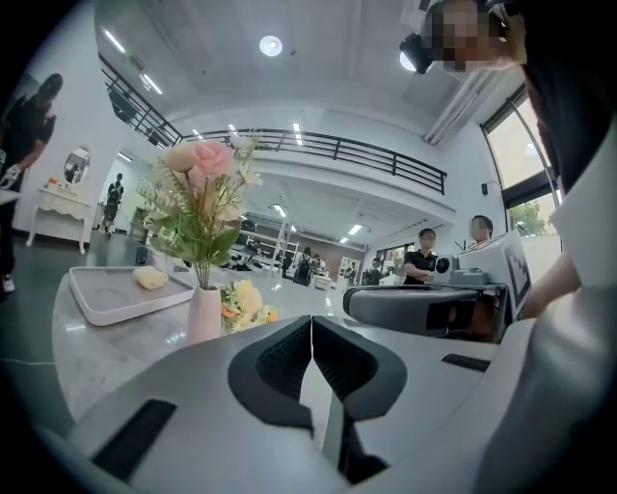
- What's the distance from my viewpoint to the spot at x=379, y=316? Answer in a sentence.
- The estimated depth of the spot at x=379, y=316 from the camera is 0.3 feet.
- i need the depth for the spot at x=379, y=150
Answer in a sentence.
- Along the camera's viewing axis, the spot at x=379, y=150 is 8.6 feet out.
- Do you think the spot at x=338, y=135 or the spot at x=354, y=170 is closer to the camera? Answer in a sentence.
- The nearer to the camera, of the spot at x=338, y=135 and the spot at x=354, y=170, is the spot at x=354, y=170.
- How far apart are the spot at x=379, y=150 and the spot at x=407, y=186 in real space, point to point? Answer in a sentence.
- distance from the spot at x=379, y=150 to the spot at x=407, y=186 is roughly 3.5 feet
